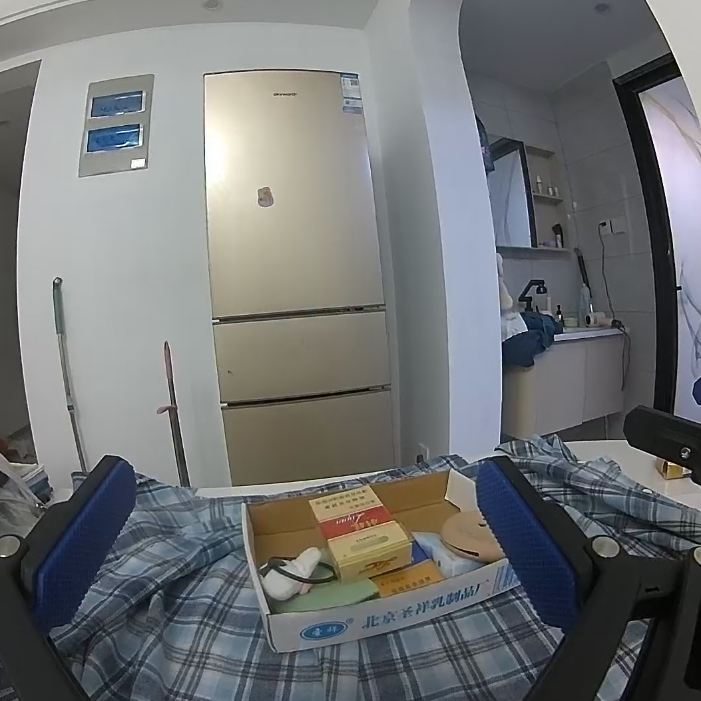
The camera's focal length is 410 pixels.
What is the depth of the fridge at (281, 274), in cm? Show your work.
Physical size ≈ 51.2 cm
Opposite edges: (210, 280), (379, 267)
Apparent size = √((379 − 210)² + (280 − 267)²) = 169 px
Depth = focal length × physical size ÷ apparent size = 410 × 51.2 ÷ 169 = 124.2 cm
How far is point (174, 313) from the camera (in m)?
1.618
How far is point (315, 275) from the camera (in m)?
1.202
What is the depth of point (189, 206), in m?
1.608
